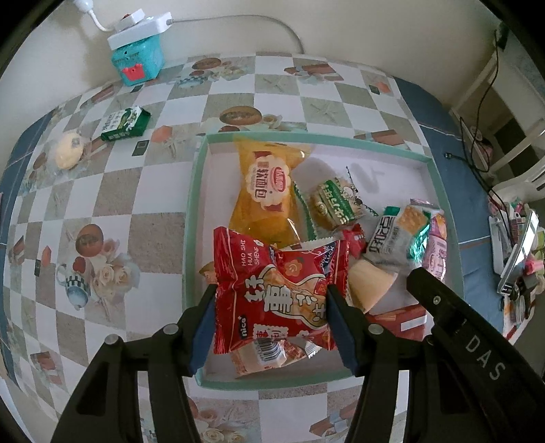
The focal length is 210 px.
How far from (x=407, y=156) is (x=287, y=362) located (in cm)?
27.0

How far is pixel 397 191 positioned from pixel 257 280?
216 mm

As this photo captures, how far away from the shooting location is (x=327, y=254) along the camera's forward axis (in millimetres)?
124

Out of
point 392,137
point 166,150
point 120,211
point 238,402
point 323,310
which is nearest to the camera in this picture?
point 323,310

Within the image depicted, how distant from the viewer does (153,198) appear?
198mm

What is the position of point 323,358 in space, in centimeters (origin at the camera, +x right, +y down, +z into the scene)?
(4.7, 12.4, 15.9)

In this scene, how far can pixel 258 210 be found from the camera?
0.509 ft

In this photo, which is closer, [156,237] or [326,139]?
[156,237]

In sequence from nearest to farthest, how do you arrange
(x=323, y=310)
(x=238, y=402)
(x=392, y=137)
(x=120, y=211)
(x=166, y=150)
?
(x=323, y=310)
(x=238, y=402)
(x=120, y=211)
(x=166, y=150)
(x=392, y=137)

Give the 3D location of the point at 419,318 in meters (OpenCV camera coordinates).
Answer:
(0.141, 0.090, 0.149)

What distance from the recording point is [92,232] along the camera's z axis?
0.586ft

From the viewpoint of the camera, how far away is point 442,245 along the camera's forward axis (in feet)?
0.546

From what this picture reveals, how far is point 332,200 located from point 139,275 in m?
0.198

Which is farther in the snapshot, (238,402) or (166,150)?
(166,150)

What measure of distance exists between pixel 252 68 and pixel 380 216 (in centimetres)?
30.2

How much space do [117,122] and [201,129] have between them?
0.405 feet

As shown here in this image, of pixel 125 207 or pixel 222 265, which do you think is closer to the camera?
pixel 222 265

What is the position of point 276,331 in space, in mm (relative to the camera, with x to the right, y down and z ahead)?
(2, 53, 92)

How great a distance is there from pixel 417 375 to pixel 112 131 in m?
0.352

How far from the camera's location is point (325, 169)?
0.730 ft

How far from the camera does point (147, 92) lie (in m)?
0.258

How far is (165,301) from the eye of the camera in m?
0.166

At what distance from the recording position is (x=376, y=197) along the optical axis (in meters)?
0.218
